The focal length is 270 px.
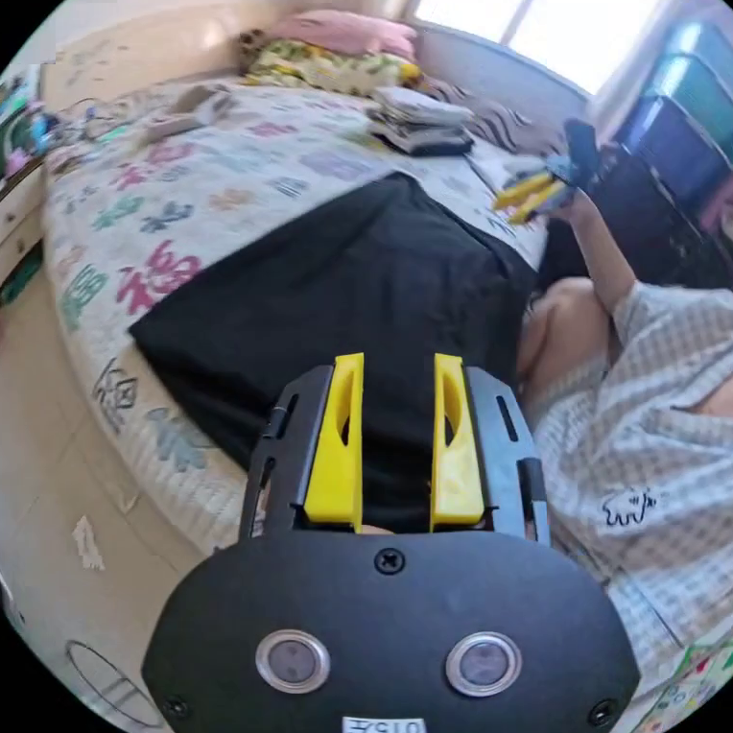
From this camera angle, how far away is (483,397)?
0.295 ft

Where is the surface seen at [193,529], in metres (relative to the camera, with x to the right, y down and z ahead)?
(-0.155, 0.142, 0.186)

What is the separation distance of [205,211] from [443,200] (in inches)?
17.81

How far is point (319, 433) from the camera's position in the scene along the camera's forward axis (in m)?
0.084

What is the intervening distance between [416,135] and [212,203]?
0.539 meters

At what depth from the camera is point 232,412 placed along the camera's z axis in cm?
21.4

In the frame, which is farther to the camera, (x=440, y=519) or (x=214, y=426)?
(x=214, y=426)

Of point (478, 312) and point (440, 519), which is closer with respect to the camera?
point (440, 519)

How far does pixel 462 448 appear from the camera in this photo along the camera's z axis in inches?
2.97

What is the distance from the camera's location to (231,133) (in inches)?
18.93

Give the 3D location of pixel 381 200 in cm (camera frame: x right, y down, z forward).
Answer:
(2.0, -29.6, 42.2)

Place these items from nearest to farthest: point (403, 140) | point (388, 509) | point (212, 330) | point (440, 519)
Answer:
point (440, 519), point (388, 509), point (212, 330), point (403, 140)

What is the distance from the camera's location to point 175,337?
0.762ft

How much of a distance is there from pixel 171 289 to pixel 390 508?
13.11 inches

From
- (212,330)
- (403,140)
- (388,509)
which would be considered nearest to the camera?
(388,509)

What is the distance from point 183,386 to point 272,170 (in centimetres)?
43.2

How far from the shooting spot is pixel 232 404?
8.56 inches

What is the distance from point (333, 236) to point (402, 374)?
228 mm

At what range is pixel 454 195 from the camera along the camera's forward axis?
1.660ft

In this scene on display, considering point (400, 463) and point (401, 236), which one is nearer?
point (400, 463)

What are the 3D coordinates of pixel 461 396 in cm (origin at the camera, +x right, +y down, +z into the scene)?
(3.3, 1.1, 9.1)

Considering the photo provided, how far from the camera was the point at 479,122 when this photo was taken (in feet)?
3.034

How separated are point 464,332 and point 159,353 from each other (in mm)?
343
